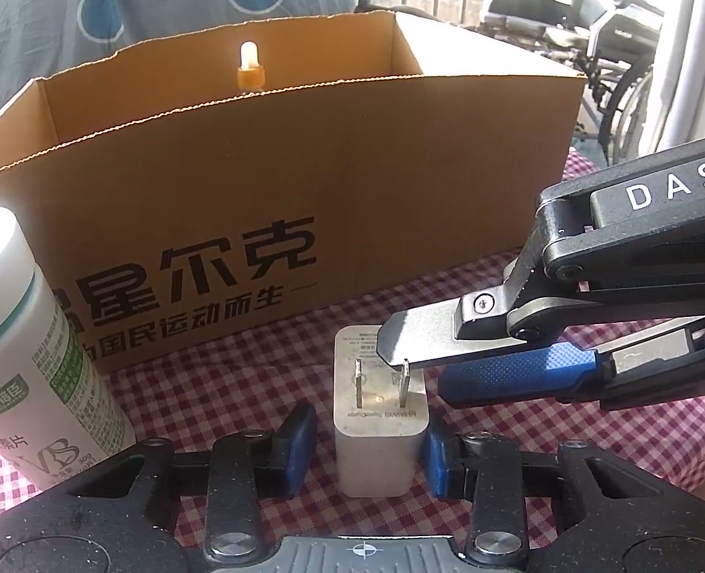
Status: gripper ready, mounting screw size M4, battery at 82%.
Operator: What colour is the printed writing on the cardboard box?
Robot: Black
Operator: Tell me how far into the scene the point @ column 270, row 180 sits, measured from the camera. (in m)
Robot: 0.157 m
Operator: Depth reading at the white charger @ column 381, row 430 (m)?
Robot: 0.111 m
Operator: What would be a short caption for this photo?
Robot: Robot grippers handling a plug on a table
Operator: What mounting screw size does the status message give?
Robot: M4
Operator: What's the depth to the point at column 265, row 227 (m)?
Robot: 0.169 m
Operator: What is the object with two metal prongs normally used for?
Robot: Charging electronic devices
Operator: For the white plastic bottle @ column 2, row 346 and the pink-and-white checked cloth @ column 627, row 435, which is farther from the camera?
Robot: the pink-and-white checked cloth
